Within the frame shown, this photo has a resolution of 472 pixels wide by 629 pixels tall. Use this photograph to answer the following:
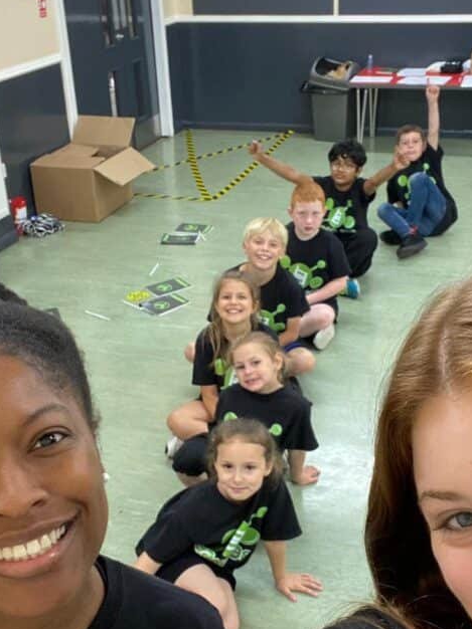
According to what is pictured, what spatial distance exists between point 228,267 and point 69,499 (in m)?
4.06

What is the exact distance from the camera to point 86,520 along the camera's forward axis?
101 cm

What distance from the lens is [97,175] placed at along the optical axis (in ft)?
19.2

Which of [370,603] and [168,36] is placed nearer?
[370,603]

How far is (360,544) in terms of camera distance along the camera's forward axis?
2.78 meters

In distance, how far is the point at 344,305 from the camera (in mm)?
4584

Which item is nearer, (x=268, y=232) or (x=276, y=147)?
(x=268, y=232)

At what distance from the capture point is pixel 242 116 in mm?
8350

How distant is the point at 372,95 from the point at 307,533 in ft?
18.4

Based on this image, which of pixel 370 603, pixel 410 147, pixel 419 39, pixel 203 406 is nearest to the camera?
pixel 370 603

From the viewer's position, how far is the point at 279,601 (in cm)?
255

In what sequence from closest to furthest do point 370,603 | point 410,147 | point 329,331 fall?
point 370,603 < point 329,331 < point 410,147

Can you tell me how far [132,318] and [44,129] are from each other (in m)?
2.26

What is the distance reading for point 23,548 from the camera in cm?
96

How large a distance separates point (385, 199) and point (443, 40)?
2131mm

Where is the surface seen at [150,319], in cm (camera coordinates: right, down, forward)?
(-45, 2, 446)

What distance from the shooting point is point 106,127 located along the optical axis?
6.41 metres

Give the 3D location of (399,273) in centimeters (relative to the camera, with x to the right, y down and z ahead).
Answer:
(95, -24, 497)

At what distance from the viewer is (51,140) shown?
20.4 ft

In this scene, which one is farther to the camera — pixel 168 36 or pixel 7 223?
pixel 168 36

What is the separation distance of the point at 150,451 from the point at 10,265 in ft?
7.69

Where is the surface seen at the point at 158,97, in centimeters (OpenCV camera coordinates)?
(-73, -204, 814)

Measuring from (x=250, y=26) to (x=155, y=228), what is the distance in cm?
309
